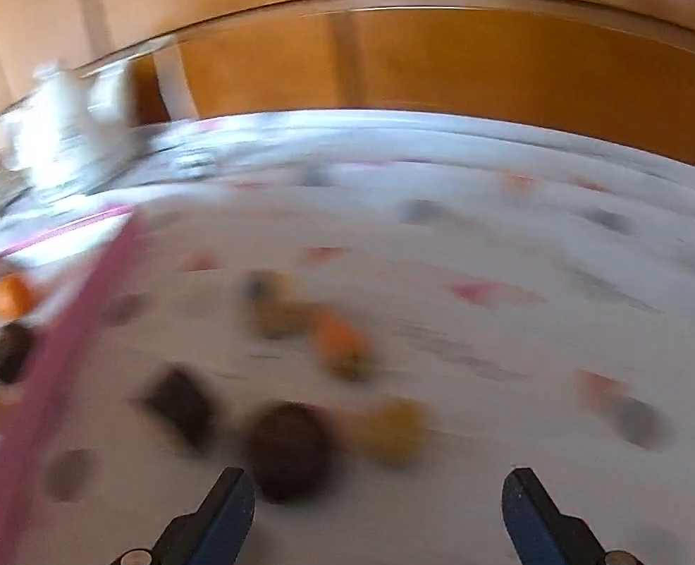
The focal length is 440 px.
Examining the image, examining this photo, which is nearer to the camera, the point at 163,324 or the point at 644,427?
the point at 644,427

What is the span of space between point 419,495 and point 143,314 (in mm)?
203

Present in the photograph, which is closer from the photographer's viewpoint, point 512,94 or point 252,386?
point 252,386

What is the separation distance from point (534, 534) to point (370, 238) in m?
0.233

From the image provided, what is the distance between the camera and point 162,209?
369mm

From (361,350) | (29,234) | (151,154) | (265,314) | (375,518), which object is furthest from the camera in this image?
(151,154)

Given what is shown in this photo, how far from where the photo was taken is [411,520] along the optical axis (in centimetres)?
14.3

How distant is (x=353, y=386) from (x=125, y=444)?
0.118m

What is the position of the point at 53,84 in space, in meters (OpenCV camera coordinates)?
(-0.363, -0.263, 0.408)

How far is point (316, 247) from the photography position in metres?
0.292

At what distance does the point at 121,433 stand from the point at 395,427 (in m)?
0.138

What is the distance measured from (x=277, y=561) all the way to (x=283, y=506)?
2.3 cm

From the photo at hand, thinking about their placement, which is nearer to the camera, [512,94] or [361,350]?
[361,350]

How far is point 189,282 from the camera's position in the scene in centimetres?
27.9

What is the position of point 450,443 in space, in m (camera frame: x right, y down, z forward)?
(0.043, 0.066, 0.168)

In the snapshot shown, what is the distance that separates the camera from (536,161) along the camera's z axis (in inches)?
13.71

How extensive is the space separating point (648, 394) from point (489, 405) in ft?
0.278

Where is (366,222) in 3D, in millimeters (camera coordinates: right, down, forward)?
(13, -43, 306)

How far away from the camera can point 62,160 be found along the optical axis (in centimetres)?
42.8

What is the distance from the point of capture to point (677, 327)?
20.1cm

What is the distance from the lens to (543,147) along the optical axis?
37.1 cm

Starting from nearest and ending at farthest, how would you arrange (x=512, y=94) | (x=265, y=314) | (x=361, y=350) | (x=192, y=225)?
(x=361, y=350), (x=265, y=314), (x=192, y=225), (x=512, y=94)

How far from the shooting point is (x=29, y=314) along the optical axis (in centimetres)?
28.1
